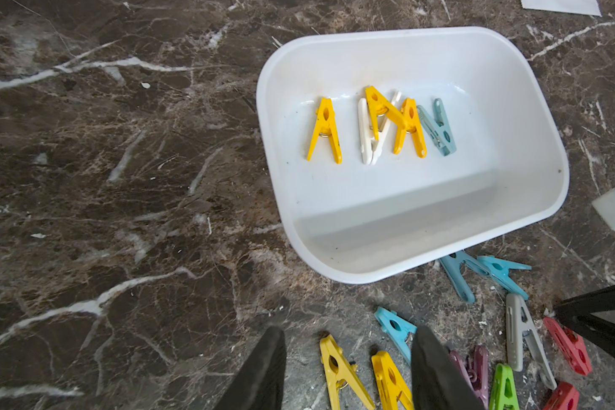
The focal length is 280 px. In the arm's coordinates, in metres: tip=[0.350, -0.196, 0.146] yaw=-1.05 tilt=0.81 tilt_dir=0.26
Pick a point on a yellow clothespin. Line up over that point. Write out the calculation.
Yellow clothespin: at (341, 375)
Going straight down, the gripper lands at: (300, 307)
Offset right in the picture ≈ 0.029 m
Offset up in the picture ≈ -0.042 m
Picture right, in the arm's axes = (cos(yaw), sin(yaw)) = (cos(-1.05), sin(-1.05)) = (0.498, -0.867)
Picture up, in the arm's axes = (-sin(yaw), cos(yaw)) = (0.867, 0.498)
Move = offset right × picture right + offset up × picture up = 0.029 × (0.498, -0.867) + (-0.042) × (0.867, 0.498) = (-0.022, -0.046) m
Goal = tip + move = (0.350, -0.196) + (-0.022, -0.046) = (0.328, -0.242) m
Distance to move = √((-0.022)² + (-0.046)²) = 0.051 m
Lined up to begin with (within 0.02 m)? 0.051 ≥ 0.02, so no
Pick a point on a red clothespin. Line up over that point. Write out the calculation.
Red clothespin: at (569, 340)
Going straight down, the gripper lands at: (300, 307)
Offset right in the picture ≈ 0.247 m
Offset up in the picture ≈ -0.031 m
Picture right, in the arm's axes = (cos(yaw), sin(yaw)) = (cos(-1.05), sin(-1.05)) = (0.498, -0.867)
Picture up, in the arm's axes = (-sin(yaw), cos(yaw)) = (0.867, 0.498)
Move = offset right × picture right + offset up × picture up = 0.247 × (0.498, -0.867) + (-0.031) × (0.867, 0.498) = (0.096, -0.230) m
Goal = tip + move = (0.350, -0.196) + (0.096, -0.230) = (0.446, -0.426) m
Distance to move = √(0.096² + (-0.230)²) = 0.249 m
Lined up to begin with (within 0.02 m)? 0.249 ≥ 0.02, so no
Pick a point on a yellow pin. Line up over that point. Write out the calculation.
Yellow pin: at (394, 391)
Going straight down, the gripper lands at: (300, 307)
Offset right in the picture ≈ 0.070 m
Offset up in the picture ≈ -0.054 m
Picture right, in the arm's axes = (cos(yaw), sin(yaw)) = (cos(-1.05), sin(-1.05)) = (0.498, -0.867)
Picture up, in the arm's axes = (-sin(yaw), cos(yaw)) = (0.867, 0.498)
Move = offset right × picture right + offset up × picture up = 0.070 × (0.498, -0.867) + (-0.054) × (0.867, 0.498) = (-0.012, -0.088) m
Goal = tip + move = (0.350, -0.196) + (-0.012, -0.088) = (0.338, -0.284) m
Distance to move = √((-0.012)² + (-0.088)²) = 0.089 m
Lined up to begin with (within 0.02 m)? 0.089 ≥ 0.02, so no
